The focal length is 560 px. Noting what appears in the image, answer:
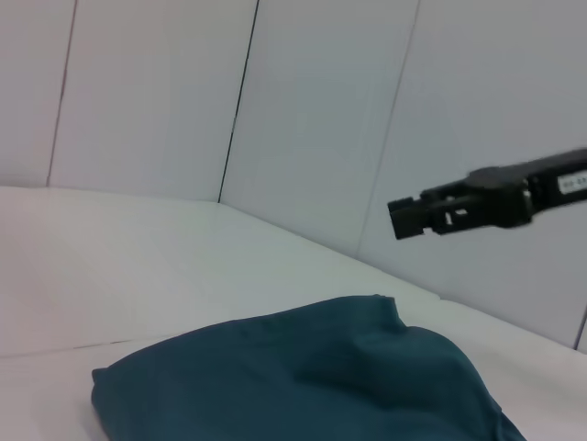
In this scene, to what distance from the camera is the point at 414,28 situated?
97.0cm

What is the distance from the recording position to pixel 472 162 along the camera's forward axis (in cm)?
88.3

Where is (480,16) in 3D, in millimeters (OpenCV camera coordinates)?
(304, -329, 892)

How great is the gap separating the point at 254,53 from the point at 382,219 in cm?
49.4

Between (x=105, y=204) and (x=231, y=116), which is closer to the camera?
(x=105, y=204)

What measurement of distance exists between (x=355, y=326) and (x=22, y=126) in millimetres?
752

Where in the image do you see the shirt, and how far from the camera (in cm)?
(303,385), 40.3 cm

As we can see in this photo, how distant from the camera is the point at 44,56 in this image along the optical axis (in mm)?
931

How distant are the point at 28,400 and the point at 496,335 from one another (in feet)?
1.946

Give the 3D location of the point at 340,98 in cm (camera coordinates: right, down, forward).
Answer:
(10.1, -23.9, 106.9)

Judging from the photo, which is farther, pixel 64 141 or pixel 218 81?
pixel 218 81

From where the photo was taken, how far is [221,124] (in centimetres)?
122.9

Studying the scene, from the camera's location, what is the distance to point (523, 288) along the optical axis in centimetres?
82.4

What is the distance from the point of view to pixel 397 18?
994 mm

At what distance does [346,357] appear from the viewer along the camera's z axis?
1.333 ft

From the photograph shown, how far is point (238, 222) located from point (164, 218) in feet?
0.560

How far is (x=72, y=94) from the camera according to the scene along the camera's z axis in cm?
98.0

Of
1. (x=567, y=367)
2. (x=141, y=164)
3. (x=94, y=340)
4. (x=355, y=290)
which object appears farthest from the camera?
(x=141, y=164)

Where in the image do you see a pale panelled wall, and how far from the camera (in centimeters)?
(321, 109), 109.9 centimeters
